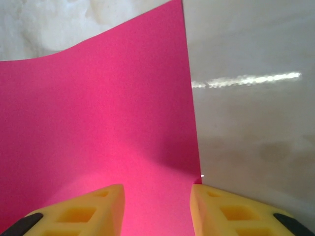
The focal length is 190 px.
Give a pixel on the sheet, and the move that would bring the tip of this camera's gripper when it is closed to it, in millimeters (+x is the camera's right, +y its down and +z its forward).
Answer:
[99,123], offset (-37, -33, 28)

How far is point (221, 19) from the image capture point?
0.065 meters

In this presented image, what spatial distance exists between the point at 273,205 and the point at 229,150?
0.96 inches

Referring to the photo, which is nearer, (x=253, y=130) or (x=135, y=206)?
(x=253, y=130)

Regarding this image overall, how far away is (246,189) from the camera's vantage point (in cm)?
7.5

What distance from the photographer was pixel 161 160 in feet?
0.318

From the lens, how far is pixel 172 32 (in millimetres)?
77

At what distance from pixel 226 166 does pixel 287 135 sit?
0.026 m

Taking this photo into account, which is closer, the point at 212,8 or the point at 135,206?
the point at 212,8

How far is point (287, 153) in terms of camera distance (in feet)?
0.205

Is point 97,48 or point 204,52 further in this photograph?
point 97,48

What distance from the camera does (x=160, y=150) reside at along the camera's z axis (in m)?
0.096

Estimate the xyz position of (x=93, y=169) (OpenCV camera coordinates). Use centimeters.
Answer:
(-4.5, 3.4, 13.5)

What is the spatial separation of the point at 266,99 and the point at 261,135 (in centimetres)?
1.3

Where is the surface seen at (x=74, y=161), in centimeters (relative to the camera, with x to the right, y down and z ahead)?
(-6.3, 3.1, 14.6)

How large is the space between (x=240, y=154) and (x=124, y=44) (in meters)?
0.072

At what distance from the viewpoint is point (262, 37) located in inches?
2.32

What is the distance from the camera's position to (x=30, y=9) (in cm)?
15.5
